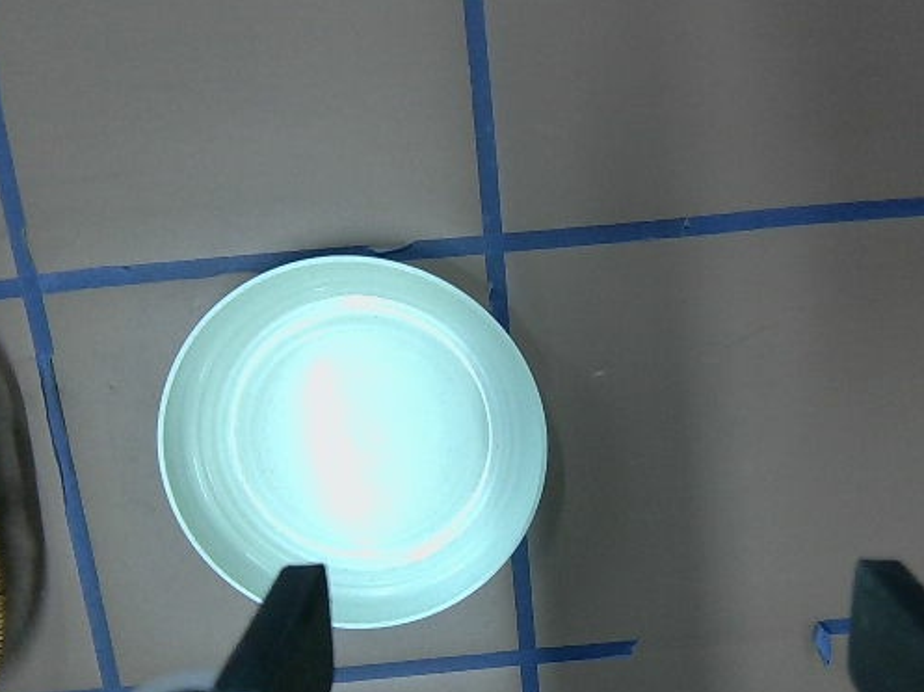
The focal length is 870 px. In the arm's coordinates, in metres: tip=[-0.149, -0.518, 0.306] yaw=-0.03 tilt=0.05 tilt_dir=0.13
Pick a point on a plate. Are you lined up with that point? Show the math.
Plate: at (352, 425)
Where the gripper would land: (530, 333)
Error right in the image ≈ -0.096 m
Error up in the image ≈ -0.046 m
Image right, in the arm's axes = (cos(yaw), sin(yaw)) = (cos(-0.03), sin(-0.03)) = (1.000, -0.030)
Image up, in the arm's axes = (-sin(yaw), cos(yaw)) = (0.030, 1.000)
Move = error right × image right + error up × image up = -0.096 × (1.000, -0.030) + (-0.046) × (0.030, 1.000) = (-0.097, -0.043) m
Target = tip + move = (-0.149, -0.518) + (-0.097, -0.043) = (-0.246, -0.561) m
Distance to move = √((-0.097)² + (-0.043)²) = 0.106 m
Lined up (within 0.02 m)? 0.106 ≥ 0.02, so no
